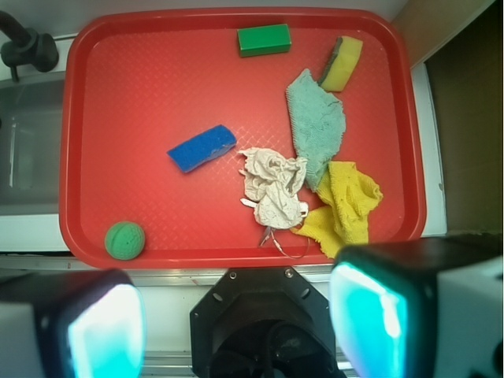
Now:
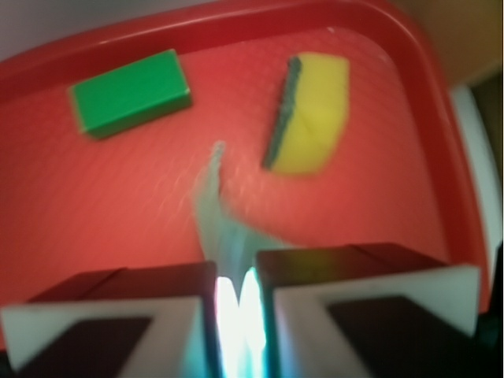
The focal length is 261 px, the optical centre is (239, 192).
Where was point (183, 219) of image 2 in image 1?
[276, 100]
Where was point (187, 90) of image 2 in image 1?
[290, 43]
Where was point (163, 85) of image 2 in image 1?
[280, 38]
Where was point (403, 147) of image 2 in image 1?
[384, 91]
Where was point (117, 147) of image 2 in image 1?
[250, 62]
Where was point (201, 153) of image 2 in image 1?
[289, 73]
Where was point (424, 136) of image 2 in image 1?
[395, 87]
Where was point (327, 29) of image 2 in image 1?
[357, 31]
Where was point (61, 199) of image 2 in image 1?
[219, 80]
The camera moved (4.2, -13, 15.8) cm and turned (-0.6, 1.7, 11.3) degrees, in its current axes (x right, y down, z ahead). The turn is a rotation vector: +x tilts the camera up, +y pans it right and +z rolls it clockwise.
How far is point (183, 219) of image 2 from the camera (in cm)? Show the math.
Same point in image 1: (276, 100)
Lens distortion: small
With the camera's turn undone = (276, 100) rotated by (0.6, -1.7, -11.3) degrees = (249, 92)
Disparity in y = 92 − 219 = -127 px
Pixels from centre = 92 − 192 = -100 px
Depth = (focal length × move down − pixels from centre × move ahead) / disparity = (261 × (-13) − (-100) × 15.8) / (-127) = (-3393 − (-1580)) / (-127) = -1813 / (-127) = 14.3 cm
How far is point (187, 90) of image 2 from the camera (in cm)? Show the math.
Same point in image 1: (290, 43)
Lens distortion: too large to triangulate
Depth ≈ 13.2 cm
